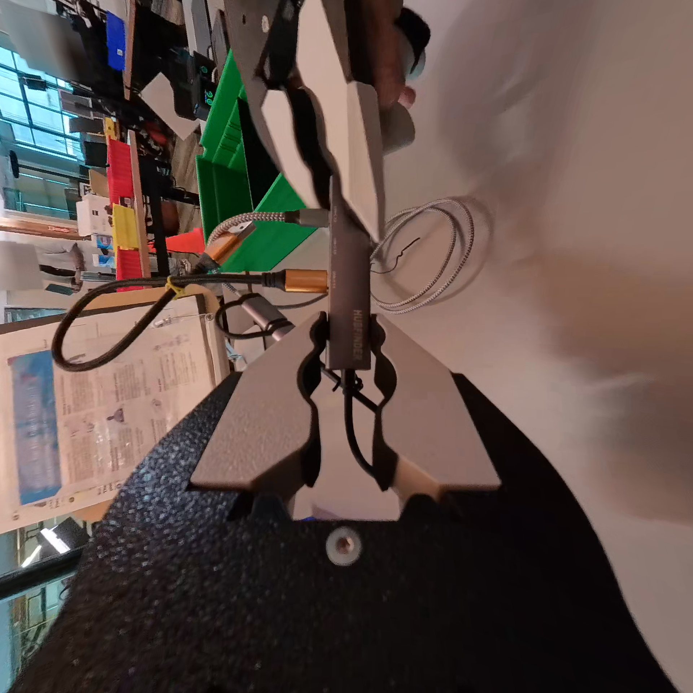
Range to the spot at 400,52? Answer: 151 mm
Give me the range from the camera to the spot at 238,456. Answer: 69 mm
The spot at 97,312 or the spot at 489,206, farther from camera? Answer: The spot at 97,312
